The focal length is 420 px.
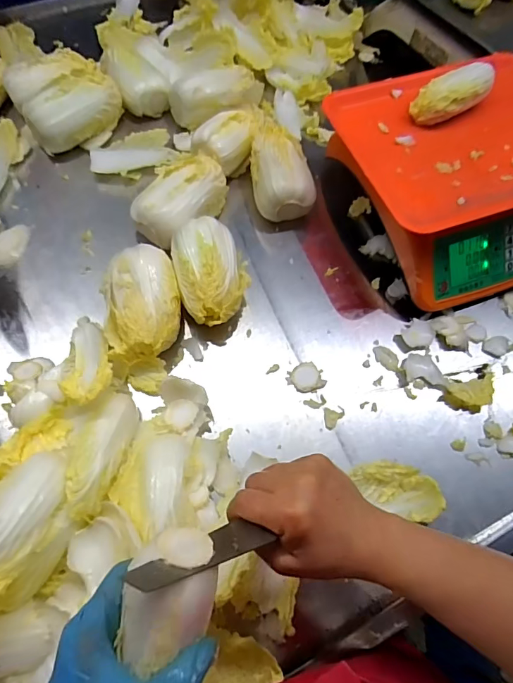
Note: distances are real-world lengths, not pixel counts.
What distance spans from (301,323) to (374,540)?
0.277m

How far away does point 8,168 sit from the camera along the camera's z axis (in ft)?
1.960

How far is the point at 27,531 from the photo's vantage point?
351 mm

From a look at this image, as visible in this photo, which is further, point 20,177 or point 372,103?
point 20,177

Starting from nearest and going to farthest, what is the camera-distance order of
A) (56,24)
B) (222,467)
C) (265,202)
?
(222,467) < (265,202) < (56,24)

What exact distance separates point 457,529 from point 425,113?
464mm

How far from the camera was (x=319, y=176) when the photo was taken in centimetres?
63.9

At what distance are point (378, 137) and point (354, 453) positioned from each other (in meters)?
0.370

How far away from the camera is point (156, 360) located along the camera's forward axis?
18.91 inches

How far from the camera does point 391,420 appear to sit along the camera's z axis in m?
0.475

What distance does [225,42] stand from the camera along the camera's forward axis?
621 mm

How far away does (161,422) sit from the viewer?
0.450 m

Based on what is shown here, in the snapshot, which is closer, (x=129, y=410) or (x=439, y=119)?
(x=129, y=410)

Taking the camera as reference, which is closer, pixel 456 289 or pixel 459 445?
pixel 459 445

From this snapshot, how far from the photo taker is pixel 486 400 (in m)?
0.475

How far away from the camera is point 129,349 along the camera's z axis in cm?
46.2

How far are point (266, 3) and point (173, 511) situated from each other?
0.736 meters

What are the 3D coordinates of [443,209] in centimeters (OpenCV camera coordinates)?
(20.2, -14.3, 46.0)

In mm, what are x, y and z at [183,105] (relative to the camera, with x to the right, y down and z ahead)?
(-103, -332, 597)

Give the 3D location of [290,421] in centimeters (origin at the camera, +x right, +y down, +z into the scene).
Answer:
(3.8, 8.8, 46.8)

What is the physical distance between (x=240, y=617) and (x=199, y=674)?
171 mm

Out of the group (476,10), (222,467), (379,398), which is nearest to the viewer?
(222,467)

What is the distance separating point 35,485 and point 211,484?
6.29 inches
